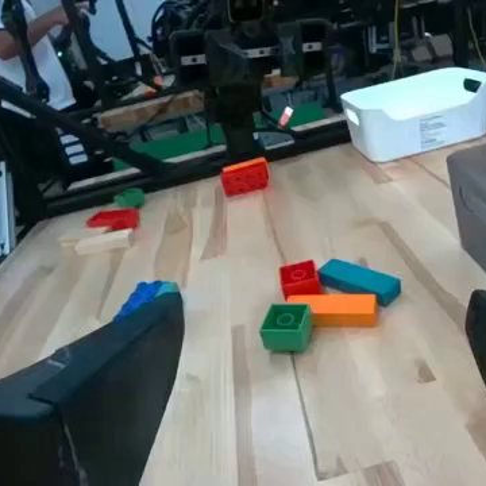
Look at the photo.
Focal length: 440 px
> In a horizontally flipped copy of this photo, which side would the wooden block at x=114, y=240 be on compared with the small green cube at x=288, y=324, left or right? Answer in JSON.
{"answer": "right"}
> Rotating the image by a full turn, which half holds the blue block at x=344, y=276, right or left? Answer in JSON.
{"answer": "right"}
> With y measured downward from the top of the image, whose center has the lower y number, the wooden block at x=114, y=240 or the small green cube at x=288, y=324? Answer in JSON.
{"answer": "the wooden block"}
> Moving leftward in the image from the wooden block at x=114, y=240, is the gripper heading toward or away from the red cube at x=300, y=278? Answer in JSON.
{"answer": "away from"}
